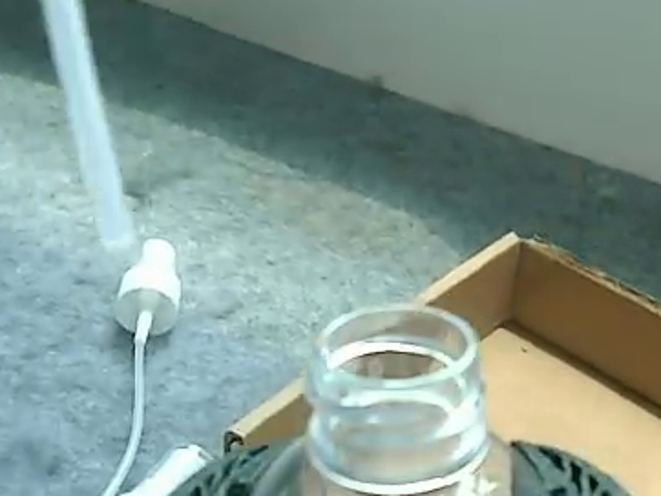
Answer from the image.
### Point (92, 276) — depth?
About 13.8 inches.

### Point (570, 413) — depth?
About 11.7 inches.

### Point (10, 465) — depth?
About 10.6 inches.

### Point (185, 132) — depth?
About 17.7 inches.

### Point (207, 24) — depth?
About 22.1 inches.

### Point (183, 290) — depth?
About 13.6 inches.

